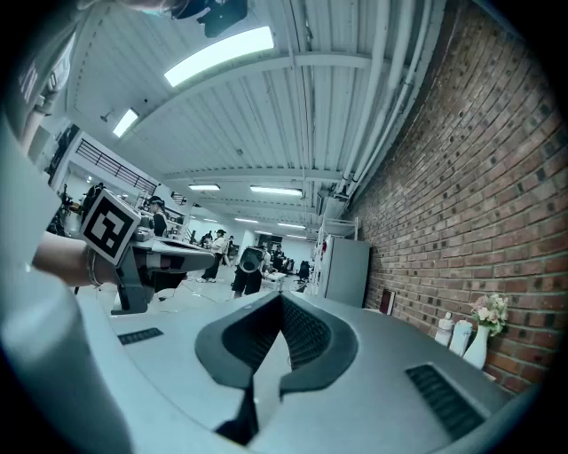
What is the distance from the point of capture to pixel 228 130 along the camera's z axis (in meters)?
1.937

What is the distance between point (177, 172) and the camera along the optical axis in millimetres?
3497

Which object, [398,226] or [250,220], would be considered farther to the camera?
[250,220]

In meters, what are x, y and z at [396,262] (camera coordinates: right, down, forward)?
(1.073, 0.332, 1.022)

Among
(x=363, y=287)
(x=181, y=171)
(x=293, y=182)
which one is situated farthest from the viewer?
(x=181, y=171)

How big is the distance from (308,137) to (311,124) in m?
0.245

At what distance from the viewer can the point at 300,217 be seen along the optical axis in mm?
4553

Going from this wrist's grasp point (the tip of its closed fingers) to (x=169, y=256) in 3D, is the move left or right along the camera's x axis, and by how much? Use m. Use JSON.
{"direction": "left", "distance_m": 0.143}

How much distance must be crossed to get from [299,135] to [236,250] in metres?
4.010

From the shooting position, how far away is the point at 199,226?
4.737 metres

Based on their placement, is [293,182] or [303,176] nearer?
[303,176]

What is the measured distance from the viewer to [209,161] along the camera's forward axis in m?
2.865

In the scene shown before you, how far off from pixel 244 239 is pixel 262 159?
9.726 ft

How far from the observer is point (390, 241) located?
1188 mm

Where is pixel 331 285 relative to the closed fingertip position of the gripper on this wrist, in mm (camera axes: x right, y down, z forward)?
(619, 674, 1436)

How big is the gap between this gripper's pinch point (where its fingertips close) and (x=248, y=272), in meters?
1.909

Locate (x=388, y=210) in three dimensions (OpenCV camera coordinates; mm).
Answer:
(1202, -186, 1288)

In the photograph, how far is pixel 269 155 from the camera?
2424 millimetres

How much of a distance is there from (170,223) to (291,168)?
4460 mm

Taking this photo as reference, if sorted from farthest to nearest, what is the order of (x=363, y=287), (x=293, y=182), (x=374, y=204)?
(x=293, y=182) > (x=374, y=204) > (x=363, y=287)

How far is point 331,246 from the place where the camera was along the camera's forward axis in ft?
5.444

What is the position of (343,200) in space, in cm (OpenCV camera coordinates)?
(136.4, -58.9, 284.2)

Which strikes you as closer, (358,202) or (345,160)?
(345,160)

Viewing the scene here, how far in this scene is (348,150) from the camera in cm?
188.9

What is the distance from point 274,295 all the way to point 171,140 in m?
3.783

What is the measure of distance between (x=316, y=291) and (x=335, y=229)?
4.010ft

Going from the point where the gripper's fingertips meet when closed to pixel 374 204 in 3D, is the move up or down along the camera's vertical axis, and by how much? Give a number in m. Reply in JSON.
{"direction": "up", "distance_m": 0.373}
